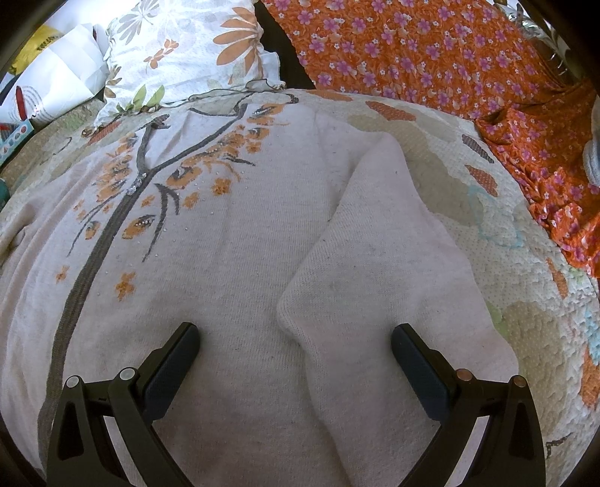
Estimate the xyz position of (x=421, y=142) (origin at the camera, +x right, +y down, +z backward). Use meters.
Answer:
(0.169, -0.156, -0.250)

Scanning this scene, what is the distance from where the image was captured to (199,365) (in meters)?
0.10

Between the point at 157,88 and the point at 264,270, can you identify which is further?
the point at 157,88

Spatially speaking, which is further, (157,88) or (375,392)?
(157,88)

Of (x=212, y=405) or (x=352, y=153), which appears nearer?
(x=212, y=405)

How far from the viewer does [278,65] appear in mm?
341

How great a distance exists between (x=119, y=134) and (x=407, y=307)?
1.559 feet

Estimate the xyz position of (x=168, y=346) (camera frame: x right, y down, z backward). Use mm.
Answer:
(-51, 35, -77)

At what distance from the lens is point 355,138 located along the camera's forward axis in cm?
23.1

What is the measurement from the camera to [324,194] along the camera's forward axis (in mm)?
168

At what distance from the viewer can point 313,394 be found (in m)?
0.09

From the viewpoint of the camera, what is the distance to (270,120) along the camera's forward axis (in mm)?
228

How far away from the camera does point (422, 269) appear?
0.403 feet

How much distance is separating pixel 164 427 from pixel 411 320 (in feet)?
0.44

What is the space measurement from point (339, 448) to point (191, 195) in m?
0.18

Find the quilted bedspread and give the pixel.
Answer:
[525,262]

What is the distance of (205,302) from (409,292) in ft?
0.36

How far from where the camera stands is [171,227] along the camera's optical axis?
0.456ft
